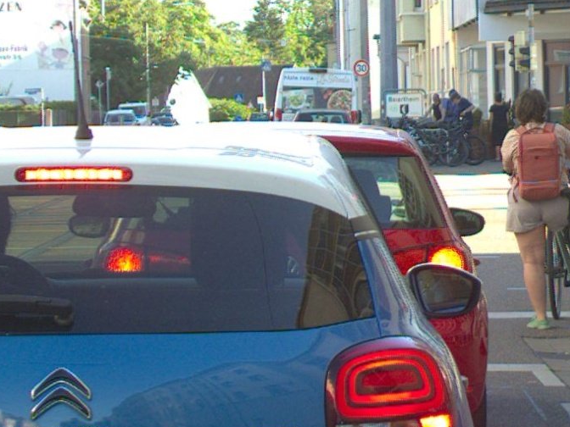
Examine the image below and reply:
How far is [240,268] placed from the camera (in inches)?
232

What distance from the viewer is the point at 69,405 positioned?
5.50 meters

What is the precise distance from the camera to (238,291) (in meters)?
5.78

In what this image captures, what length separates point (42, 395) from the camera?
5655 millimetres

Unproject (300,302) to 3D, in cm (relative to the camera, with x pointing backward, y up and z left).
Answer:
(-570, -17, -3)

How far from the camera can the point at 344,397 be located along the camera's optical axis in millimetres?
5727

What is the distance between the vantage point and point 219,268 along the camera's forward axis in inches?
231

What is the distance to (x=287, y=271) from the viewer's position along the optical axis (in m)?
5.84

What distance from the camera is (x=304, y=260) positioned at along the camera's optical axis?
5758 mm

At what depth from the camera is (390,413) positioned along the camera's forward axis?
18.7ft
